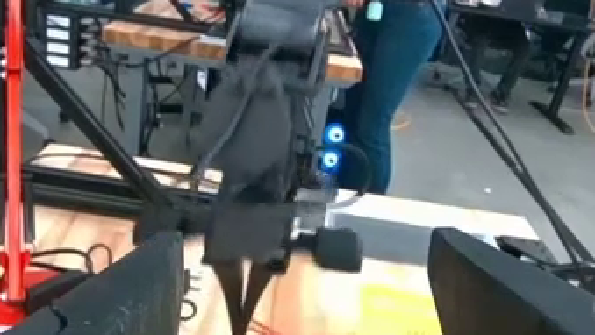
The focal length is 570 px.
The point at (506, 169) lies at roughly 3.395m from the camera.
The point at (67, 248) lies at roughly 0.594m from the camera.
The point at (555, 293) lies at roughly 0.080m from the camera.
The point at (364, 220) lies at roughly 0.788m from the camera.
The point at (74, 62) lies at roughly 1.816m from the camera.
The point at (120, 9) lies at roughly 1.793m from the camera.
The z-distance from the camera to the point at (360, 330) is 0.534m.
